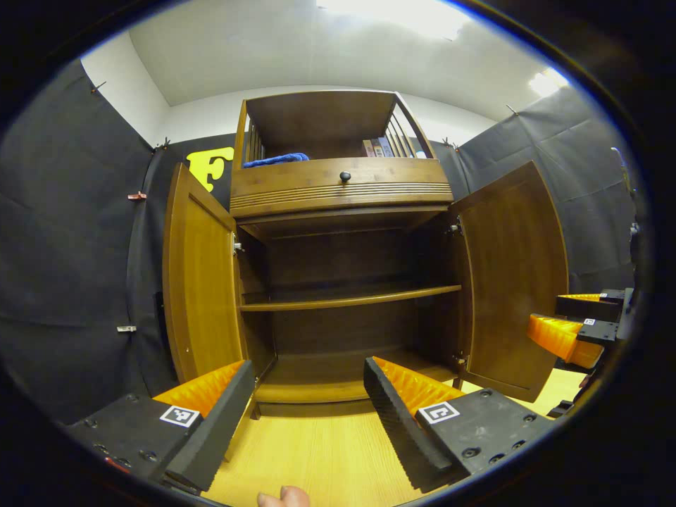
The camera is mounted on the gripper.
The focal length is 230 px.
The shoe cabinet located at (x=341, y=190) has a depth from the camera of 516 mm.
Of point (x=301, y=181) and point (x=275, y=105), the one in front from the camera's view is point (x=301, y=181).
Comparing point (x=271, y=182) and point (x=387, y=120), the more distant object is point (x=387, y=120).
